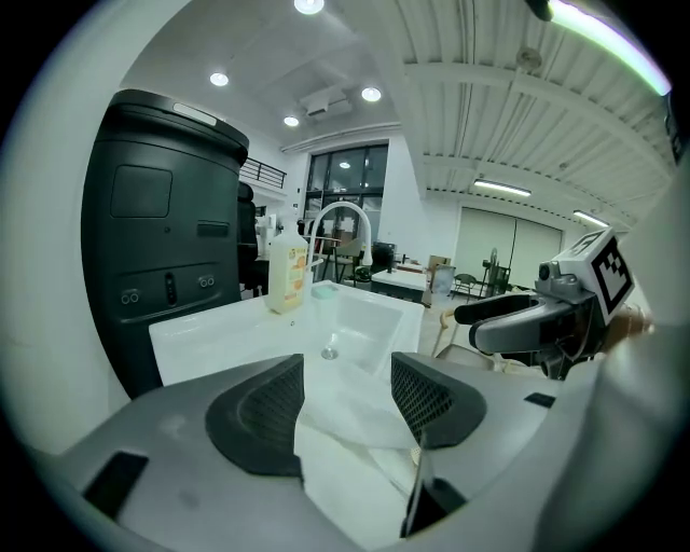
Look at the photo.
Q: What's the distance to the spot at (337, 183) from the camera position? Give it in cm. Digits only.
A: 558.4
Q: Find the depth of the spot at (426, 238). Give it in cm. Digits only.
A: 437.7
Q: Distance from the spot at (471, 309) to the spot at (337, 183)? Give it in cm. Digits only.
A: 645.6
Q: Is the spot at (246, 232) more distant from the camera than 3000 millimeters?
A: No.
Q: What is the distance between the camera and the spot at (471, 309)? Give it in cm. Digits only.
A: 17.8
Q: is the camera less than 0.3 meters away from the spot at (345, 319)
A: No.
